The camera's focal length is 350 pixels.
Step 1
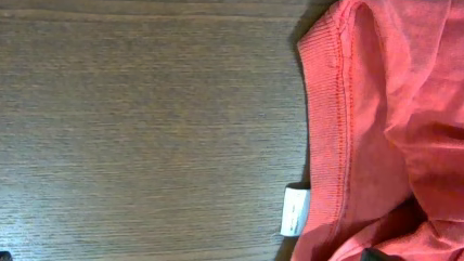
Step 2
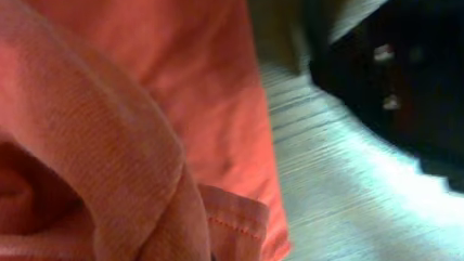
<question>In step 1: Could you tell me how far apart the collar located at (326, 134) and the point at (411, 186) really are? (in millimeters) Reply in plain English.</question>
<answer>The collar located at (326, 134) and the point at (411, 186) are 57 mm apart.</answer>
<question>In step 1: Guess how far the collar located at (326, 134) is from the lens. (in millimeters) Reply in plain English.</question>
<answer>In camera coordinates, the collar located at (326, 134) has a depth of 195 mm.</answer>
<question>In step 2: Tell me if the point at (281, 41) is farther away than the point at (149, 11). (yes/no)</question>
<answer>Yes</answer>
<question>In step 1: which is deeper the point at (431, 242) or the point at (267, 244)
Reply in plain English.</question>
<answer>Of the point at (431, 242) and the point at (267, 244), the more remote from the camera is the point at (267, 244).</answer>
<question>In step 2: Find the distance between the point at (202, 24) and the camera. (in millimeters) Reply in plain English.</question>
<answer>The depth of the point at (202, 24) is 182 mm.</answer>
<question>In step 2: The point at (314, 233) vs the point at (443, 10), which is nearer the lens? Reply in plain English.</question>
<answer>Weighing the point at (314, 233) against the point at (443, 10) for camera distance, the nearer is the point at (443, 10).</answer>
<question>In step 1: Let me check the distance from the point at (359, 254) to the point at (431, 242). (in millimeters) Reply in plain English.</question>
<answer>distance from the point at (359, 254) to the point at (431, 242) is roughly 42 mm</answer>
